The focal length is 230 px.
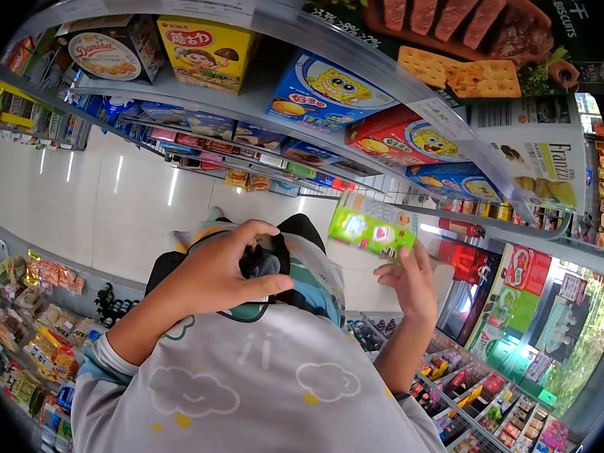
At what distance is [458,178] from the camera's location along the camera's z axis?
0.862 ft

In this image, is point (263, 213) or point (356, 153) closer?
point (356, 153)

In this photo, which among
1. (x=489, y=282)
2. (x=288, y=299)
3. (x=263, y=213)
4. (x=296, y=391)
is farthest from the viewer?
(x=489, y=282)

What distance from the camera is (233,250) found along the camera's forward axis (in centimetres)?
24.7

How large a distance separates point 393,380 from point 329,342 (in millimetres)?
204

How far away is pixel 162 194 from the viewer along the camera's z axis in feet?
7.088

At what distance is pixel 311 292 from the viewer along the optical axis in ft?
1.147

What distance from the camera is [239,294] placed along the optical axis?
231 mm

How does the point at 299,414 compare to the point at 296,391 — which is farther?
the point at 296,391

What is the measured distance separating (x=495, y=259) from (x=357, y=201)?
2.167m

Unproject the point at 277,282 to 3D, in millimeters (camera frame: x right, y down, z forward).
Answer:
(-25, 56, 227)

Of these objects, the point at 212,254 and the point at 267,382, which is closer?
the point at 267,382

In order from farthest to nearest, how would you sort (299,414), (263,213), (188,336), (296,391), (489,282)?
(489,282), (263,213), (188,336), (296,391), (299,414)

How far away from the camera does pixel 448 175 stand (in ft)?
0.903

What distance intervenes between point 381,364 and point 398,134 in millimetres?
373

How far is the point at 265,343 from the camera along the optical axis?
9.44 inches

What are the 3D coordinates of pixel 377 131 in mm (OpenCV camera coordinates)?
(86, -110, 240)

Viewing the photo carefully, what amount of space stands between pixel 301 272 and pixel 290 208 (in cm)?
121.8

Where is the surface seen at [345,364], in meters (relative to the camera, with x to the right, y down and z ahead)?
(0.049, 0.160, 0.231)

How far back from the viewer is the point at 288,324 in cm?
26.2

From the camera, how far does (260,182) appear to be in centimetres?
113.8

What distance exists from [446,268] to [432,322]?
146.4 centimetres

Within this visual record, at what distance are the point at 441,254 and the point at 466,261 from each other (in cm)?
30.6
